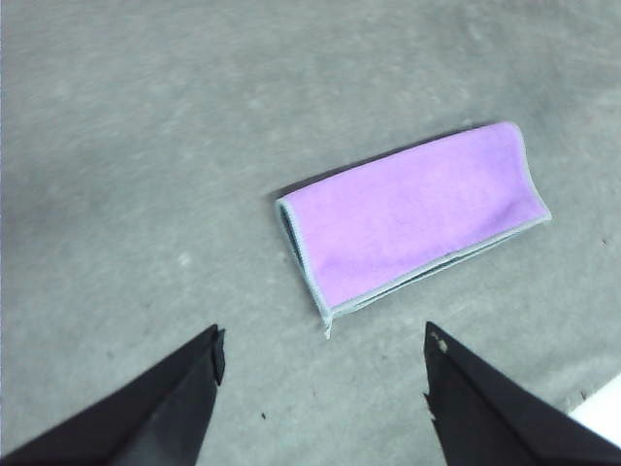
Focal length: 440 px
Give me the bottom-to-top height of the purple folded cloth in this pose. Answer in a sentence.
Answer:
Its top is 2.4 cm up.
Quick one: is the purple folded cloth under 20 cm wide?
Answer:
yes
